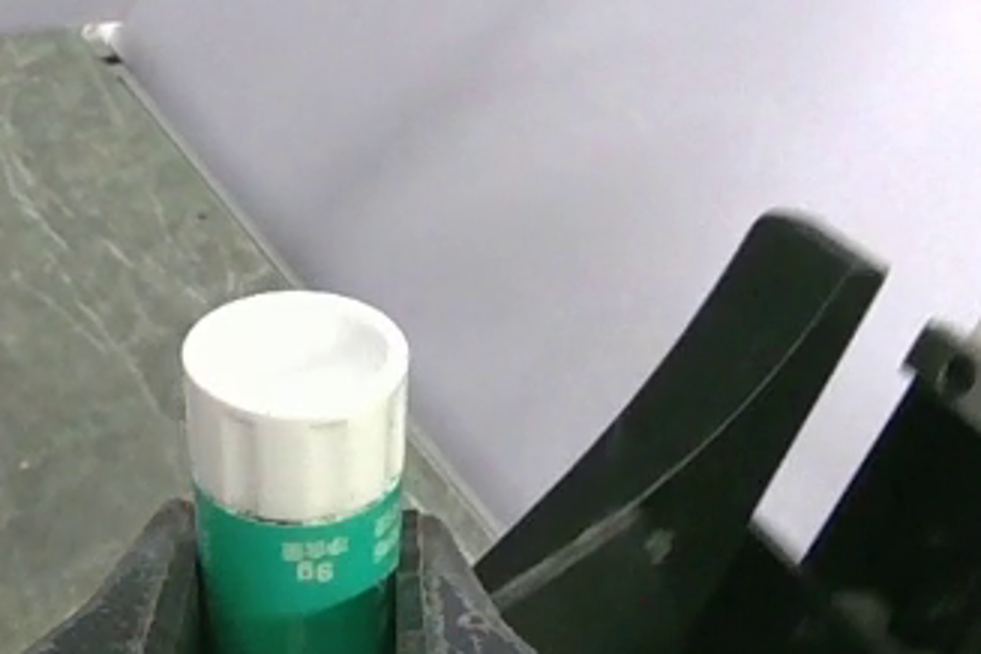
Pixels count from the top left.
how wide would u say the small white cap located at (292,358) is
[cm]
About 1.8 cm.
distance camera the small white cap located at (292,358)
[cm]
That's 11.0 cm.
